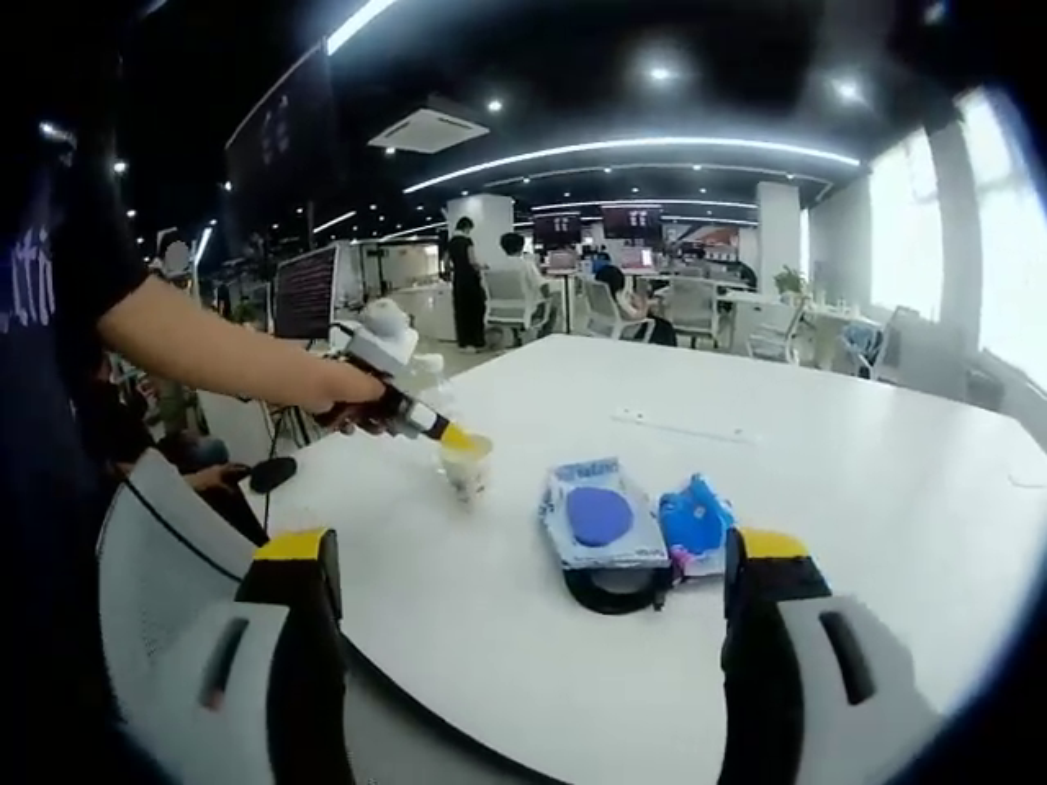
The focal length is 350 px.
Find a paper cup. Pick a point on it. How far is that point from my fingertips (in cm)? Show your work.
Where the fingertips would meet: at (559, 525), depth ≈ 12.8 cm
Paper cup: at (463, 465), depth ≈ 37.4 cm
Ahead = object depth - fingertip depth = 37.4 - 12.8 = 24.6 cm
Right of the fingertips ≈ -8.6 cm
Down from the fingertips ≈ 3.5 cm
Distance = √(ahead² + right² + down²) = √(24.6² + (-8.6)² + 3.5²) = 26.3 cm
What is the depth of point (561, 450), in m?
0.557
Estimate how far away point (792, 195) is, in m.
3.664
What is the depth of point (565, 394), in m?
0.771
